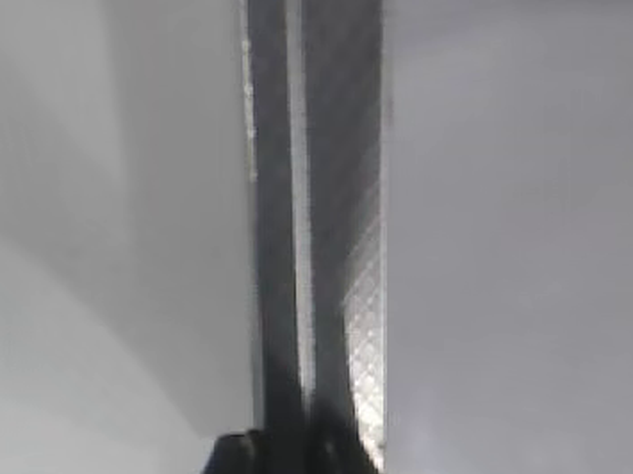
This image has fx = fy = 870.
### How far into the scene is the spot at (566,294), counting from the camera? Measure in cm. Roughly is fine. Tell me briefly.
The depth of the spot at (566,294) is 12 cm.

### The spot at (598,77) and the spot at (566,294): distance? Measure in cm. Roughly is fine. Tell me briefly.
The straight-line distance between the spot at (598,77) and the spot at (566,294) is 3 cm.

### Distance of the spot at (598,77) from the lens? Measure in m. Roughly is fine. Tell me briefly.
Along the camera's viewing axis, the spot at (598,77) is 0.11 m out.

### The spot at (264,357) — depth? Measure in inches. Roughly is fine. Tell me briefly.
The distance between the lens and the spot at (264,357) is 5 in.

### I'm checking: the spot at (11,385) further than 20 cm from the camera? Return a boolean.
false

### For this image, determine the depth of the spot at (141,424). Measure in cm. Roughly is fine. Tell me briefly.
Seen from the camera, the spot at (141,424) lies at a depth of 12 cm.

